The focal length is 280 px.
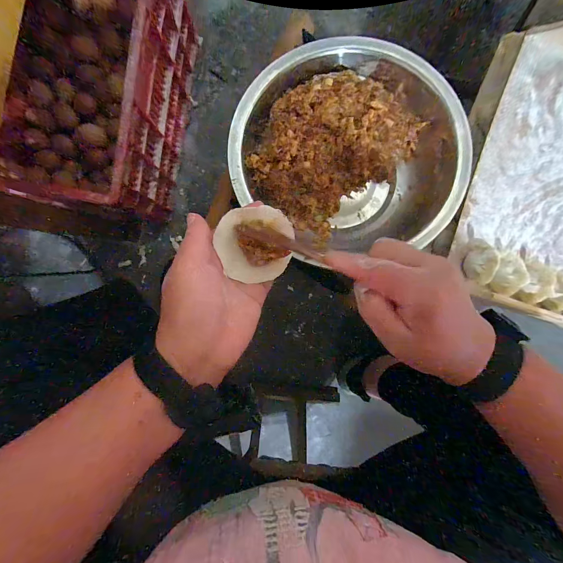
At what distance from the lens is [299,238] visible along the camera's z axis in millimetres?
376

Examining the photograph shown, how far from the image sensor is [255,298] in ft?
0.858

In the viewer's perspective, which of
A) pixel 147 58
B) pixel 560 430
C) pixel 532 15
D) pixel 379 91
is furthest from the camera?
pixel 532 15

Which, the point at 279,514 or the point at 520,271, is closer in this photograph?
the point at 279,514

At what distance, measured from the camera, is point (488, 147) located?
0.357 metres

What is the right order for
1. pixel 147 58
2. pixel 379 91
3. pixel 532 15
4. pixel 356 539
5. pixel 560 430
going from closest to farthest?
1. pixel 356 539
2. pixel 560 430
3. pixel 379 91
4. pixel 147 58
5. pixel 532 15

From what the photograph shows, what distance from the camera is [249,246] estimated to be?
25.7cm

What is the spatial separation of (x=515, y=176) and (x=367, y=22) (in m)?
0.654

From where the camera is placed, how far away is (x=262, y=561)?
0.621 feet

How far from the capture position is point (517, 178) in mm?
367

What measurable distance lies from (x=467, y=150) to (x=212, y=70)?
0.616 m

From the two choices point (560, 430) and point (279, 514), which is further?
point (560, 430)

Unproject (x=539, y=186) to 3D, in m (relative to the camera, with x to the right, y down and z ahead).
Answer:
(0.344, -0.126, 0.370)

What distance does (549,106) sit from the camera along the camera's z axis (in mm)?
357

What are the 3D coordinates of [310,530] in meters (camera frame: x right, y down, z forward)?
(0.022, 0.188, 0.209)

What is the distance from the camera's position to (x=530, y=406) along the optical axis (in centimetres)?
29.6

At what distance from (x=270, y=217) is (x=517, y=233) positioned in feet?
1.131

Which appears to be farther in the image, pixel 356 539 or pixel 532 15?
pixel 532 15

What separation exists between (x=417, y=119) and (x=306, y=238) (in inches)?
8.19

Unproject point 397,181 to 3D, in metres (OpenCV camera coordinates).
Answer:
(0.162, -0.139, 0.386)

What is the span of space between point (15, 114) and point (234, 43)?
0.540 metres

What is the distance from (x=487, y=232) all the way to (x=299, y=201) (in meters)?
0.253

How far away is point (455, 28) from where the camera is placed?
2.172 feet
